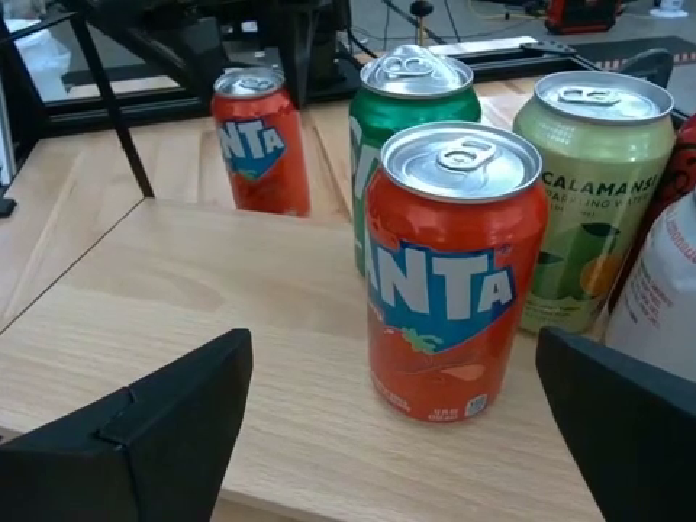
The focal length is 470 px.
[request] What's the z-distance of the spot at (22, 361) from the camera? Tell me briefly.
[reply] Maybe 27 cm.
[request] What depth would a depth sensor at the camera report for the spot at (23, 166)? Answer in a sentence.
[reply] I'd estimate 54 cm.
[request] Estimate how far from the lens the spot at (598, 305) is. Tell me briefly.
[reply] Close to 23 cm.
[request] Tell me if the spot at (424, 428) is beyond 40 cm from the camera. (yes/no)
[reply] no
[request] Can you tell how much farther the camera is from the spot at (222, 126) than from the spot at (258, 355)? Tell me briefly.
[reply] Something like 9 cm.
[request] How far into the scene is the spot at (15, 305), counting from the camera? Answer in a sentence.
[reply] It's 36 cm away.
